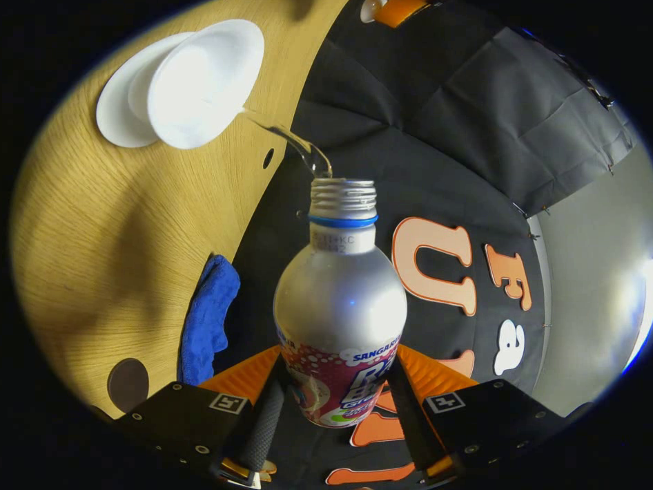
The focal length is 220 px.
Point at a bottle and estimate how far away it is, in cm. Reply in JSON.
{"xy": [341, 297], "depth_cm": 7.2}
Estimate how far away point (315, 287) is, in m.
0.075
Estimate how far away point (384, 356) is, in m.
0.081
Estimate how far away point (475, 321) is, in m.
0.548
